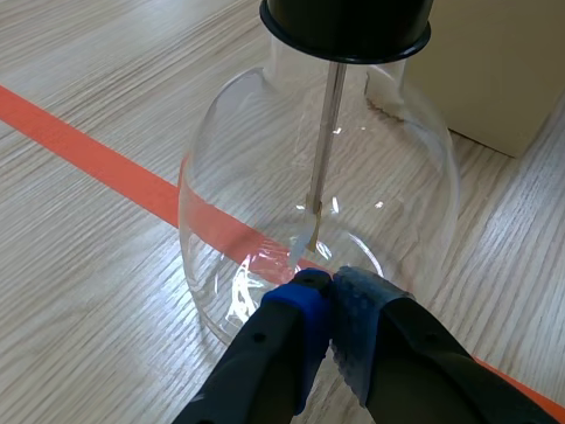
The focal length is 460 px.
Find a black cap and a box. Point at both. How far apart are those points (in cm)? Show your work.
Black cap: pixel (347, 16), depth ≈ 9.1 cm
Box: pixel (503, 49), depth ≈ 22.4 cm
Gap in the image plane ≈ 10.9 cm
Depth gap = 22.4 − 9.1 = 13.3 cm
Distance = √(gap in the image plane² + depth gap²) = √(10.9² + 13.3²) = 17.2 cm
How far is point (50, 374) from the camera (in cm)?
17.1
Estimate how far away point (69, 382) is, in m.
0.17
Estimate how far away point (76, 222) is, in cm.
21.2
